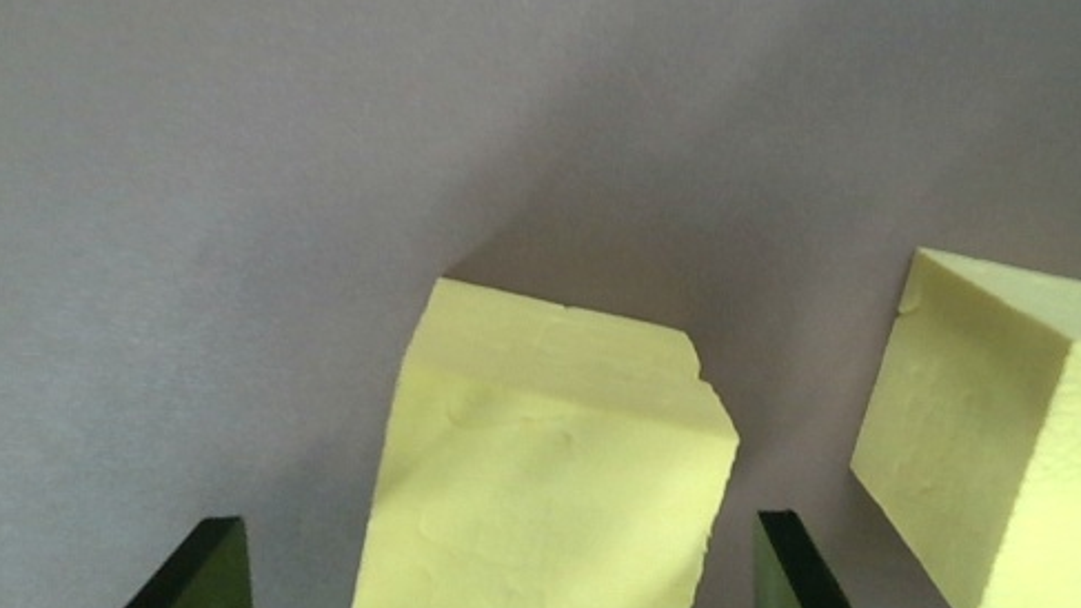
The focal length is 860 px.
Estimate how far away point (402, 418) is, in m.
0.14
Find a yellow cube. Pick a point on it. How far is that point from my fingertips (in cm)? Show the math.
Where the fingertips would meet: at (503, 522), depth ≈ 16.4 cm
Yellow cube: at (558, 451), depth ≈ 14.4 cm
Ahead = object depth − fingertip depth = 14.4 − 16.4 = -2.0 cm
Right of the fingertips ≈ 1.0 cm
Down from the fingertips ≈ -1.9 cm
Total distance = √(ahead² + right² + down²) = √((-2.0)² + 1.0² + (-1.9)²) = 2.9 cm
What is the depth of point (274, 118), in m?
0.20
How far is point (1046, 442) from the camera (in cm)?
14.9
